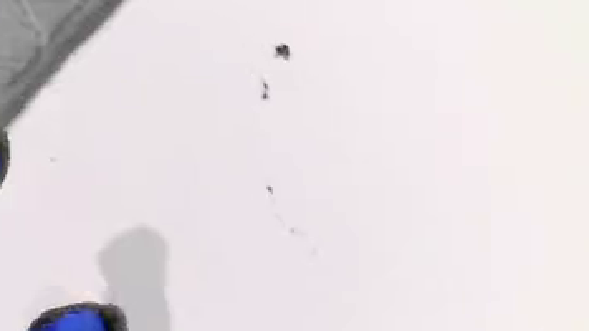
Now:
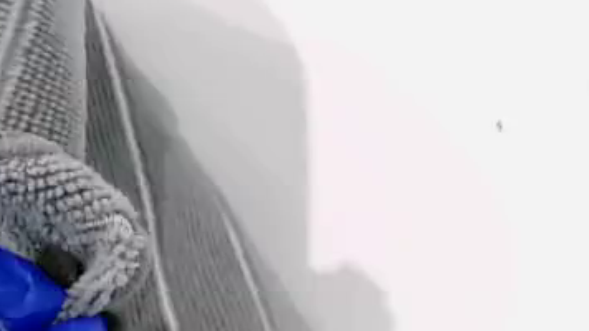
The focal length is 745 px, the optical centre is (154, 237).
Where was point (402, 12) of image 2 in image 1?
out of view
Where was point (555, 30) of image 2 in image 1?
out of view
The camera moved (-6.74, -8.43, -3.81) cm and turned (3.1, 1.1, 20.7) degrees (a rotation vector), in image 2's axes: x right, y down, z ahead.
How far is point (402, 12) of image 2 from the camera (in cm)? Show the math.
Same point in image 1: out of view, so can't triangulate
Depth ≈ 19.5 cm
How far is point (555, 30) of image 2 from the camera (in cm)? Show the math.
Same point in image 1: out of view, so can't triangulate
Depth ≈ 17.8 cm
